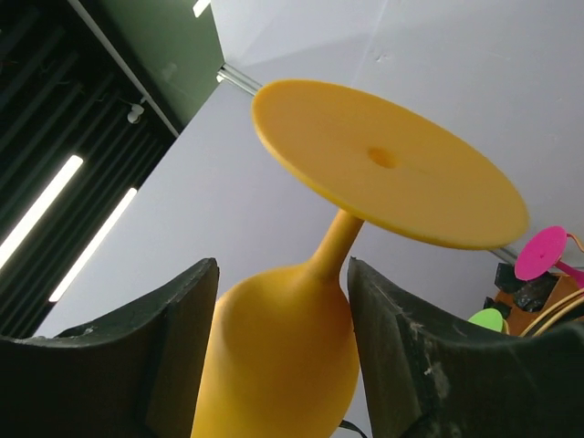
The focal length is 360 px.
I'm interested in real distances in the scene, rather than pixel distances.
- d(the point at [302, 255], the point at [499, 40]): 60.9 centimetres
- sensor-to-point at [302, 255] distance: 90.4 centimetres
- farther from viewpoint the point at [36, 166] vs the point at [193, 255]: the point at [36, 166]
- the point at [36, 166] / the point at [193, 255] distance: 171.9 centimetres
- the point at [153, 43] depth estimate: 202.1 centimetres
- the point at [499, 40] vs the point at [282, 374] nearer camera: the point at [282, 374]
